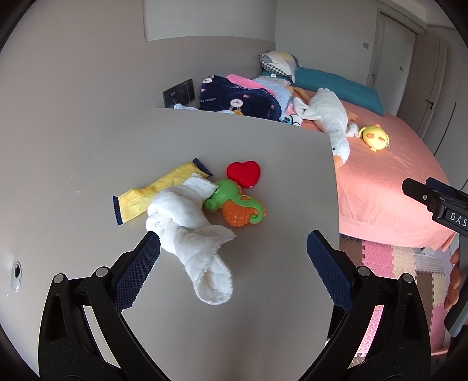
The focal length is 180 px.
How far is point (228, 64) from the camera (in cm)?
86.0
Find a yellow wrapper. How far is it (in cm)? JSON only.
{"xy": [134, 202], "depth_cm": 20.5}
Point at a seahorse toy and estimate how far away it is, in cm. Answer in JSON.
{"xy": [241, 209], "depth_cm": 19.8}
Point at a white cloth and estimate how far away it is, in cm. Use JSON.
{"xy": [176, 217], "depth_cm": 16.2}
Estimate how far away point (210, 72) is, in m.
0.710
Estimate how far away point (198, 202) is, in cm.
18.9
